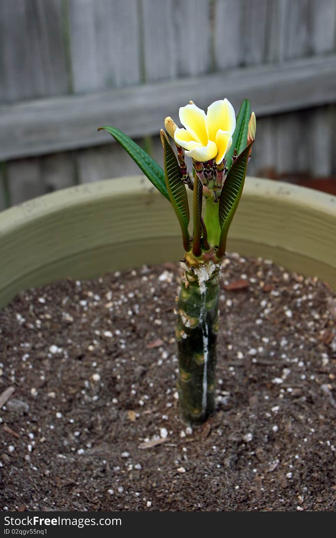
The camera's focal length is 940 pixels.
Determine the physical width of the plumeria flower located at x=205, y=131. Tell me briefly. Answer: Around 0.060 meters, I'd say.
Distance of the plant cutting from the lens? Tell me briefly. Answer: Maybe 0.967 meters.
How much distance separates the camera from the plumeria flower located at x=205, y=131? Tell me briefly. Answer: Roughly 0.893 meters from the viewpoint.
